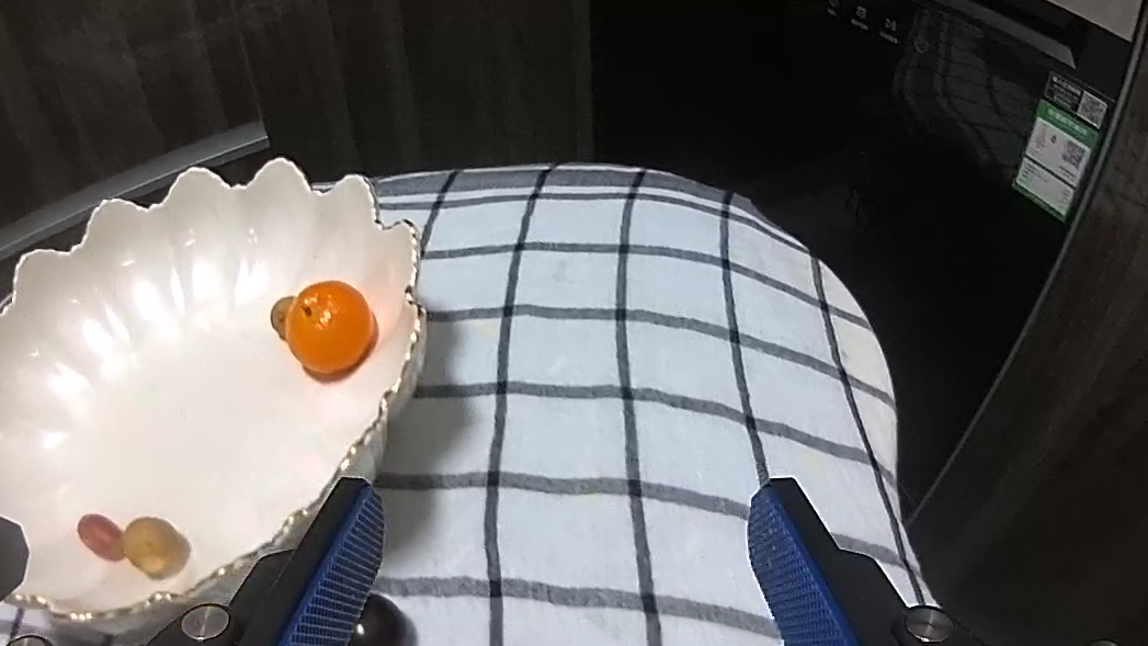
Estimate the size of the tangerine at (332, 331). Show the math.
Physical span ≈ 4.7 cm
Opposite edges: (303, 288), (357, 369)
Span in the image = √((357 - 303)² + (369 - 288)²) = 97 px
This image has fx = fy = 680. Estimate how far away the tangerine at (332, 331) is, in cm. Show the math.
Depth = focal length · physical span / span in the image = 680 · 4.7 / 97 = 32.9 cm
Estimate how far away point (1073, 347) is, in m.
0.356
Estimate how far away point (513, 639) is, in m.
0.233
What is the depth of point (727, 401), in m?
0.309
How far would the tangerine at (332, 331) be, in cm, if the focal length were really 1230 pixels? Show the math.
Depth = focal length · physical span / span in the image = 1230 · 4.7 / 97 = 59.6 cm
